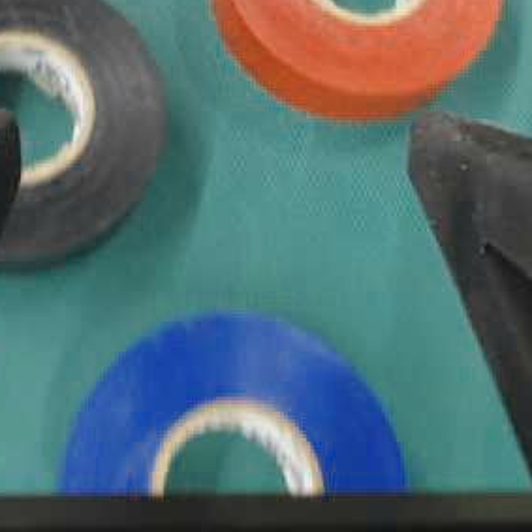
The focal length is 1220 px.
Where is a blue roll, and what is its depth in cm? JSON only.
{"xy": [250, 376], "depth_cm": 26.7}
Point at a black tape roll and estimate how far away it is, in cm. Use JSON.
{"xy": [36, 25], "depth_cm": 29.2}
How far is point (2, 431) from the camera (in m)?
0.273
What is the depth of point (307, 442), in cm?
26.3
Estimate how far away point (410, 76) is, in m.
0.299
